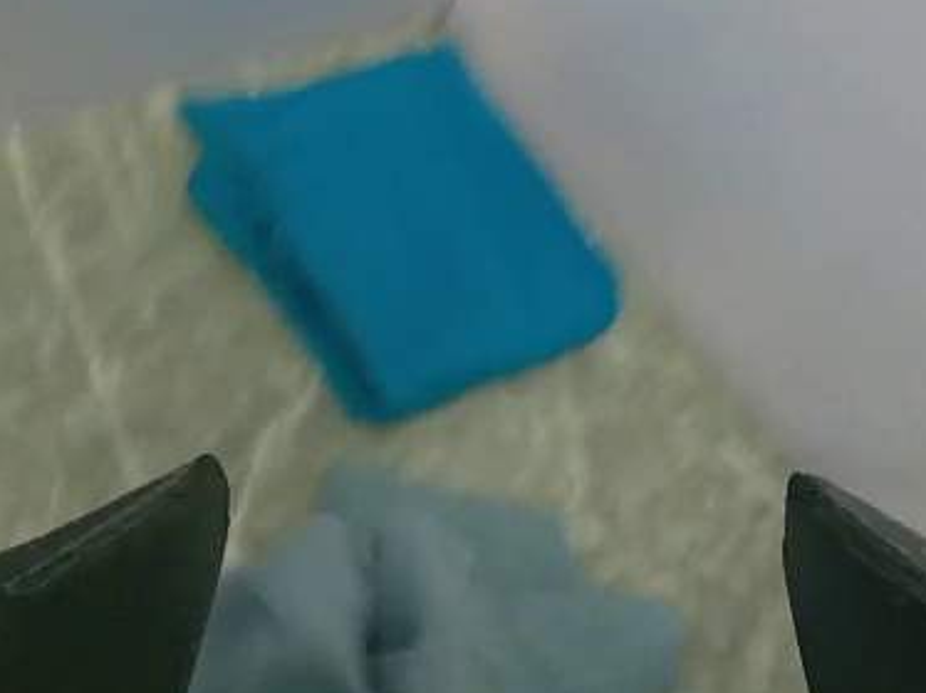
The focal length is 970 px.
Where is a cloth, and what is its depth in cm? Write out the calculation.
Pixel: (387, 209)
Edge pixels: (296, 89), (501, 374)
Apparent size = sqrt((501 - 296)**2 + (374 - 89)**2) = 351 px
True size ~ 22.5 cm
Distance from the camera = focal length * true size / apparent size = 970 * 22.5 / 351 = 62.2 cm
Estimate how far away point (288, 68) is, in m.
0.66
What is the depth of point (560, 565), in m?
0.58
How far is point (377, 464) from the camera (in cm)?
55.2
